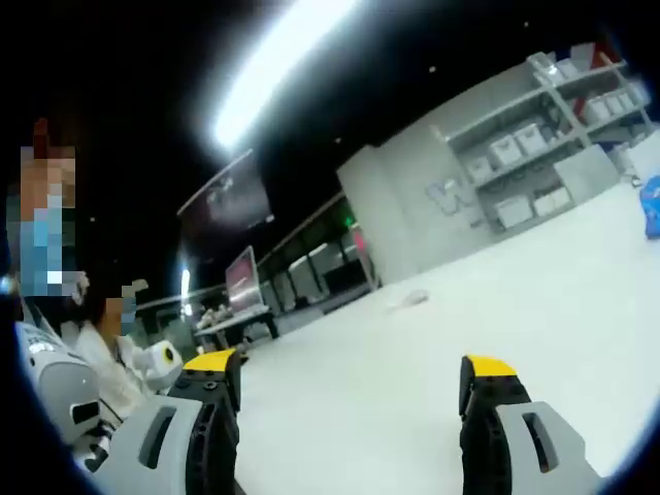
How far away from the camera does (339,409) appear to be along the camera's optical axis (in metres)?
0.184

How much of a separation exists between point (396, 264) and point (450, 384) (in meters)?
2.731

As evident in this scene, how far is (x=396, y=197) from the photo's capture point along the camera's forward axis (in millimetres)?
2778

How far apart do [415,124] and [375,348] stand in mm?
3082

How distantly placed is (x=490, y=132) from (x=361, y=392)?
276.1 centimetres

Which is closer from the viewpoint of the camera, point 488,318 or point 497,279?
point 488,318

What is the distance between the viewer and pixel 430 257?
2.571 m

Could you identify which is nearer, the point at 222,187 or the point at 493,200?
the point at 222,187

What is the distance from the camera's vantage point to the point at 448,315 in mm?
342

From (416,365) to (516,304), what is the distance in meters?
0.164

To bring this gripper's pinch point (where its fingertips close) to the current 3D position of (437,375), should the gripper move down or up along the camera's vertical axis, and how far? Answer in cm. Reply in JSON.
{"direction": "down", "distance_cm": 6.3}

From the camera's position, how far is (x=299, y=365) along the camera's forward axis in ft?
1.260

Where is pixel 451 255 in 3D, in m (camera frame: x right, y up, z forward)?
(1.301, 0.019, 2.415)

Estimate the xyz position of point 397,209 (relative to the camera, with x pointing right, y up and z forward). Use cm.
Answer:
(71.5, 61.9, 277.6)

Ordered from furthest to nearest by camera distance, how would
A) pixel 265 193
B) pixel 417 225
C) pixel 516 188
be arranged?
pixel 417 225
pixel 516 188
pixel 265 193

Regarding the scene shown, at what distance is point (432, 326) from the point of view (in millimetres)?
324

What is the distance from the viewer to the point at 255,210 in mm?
782

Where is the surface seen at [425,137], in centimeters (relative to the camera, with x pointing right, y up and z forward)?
(109.6, 159.4, 246.3)

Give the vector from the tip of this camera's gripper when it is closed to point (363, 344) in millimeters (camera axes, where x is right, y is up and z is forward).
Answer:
(26, -108, 255)

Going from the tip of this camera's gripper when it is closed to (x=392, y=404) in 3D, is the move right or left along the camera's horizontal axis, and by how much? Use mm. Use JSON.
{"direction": "right", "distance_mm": 34}

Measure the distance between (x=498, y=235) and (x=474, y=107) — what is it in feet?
5.590

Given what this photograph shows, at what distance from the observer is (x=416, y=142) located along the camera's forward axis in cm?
255.1

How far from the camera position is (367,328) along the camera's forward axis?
49.2cm

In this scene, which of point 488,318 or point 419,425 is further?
point 488,318

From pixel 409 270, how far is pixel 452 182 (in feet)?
4.129

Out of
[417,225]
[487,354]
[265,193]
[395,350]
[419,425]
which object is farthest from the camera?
[417,225]

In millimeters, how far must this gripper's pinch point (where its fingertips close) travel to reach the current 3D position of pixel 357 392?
128
